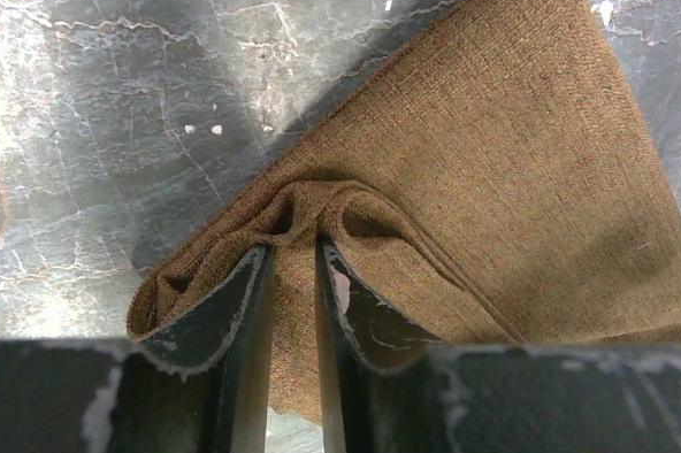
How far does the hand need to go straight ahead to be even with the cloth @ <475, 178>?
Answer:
2 cm
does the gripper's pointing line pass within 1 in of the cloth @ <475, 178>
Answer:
no
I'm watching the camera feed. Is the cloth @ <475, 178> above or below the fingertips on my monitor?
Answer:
above
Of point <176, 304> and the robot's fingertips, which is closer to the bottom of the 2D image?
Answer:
point <176, 304>
